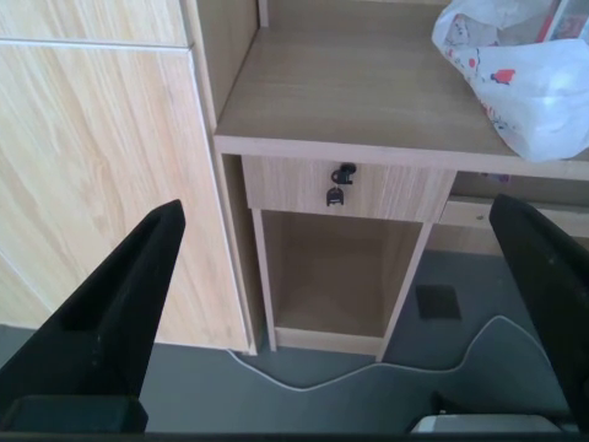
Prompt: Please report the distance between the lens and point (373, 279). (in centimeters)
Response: about 103.7 centimeters

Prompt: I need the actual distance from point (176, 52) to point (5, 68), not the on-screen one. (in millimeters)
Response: about 217 millimeters

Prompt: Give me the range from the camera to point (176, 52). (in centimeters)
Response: about 43.7 centimeters

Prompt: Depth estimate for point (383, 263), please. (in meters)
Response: about 1.026 meters

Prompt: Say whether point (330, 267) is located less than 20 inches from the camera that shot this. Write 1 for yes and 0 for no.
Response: 0

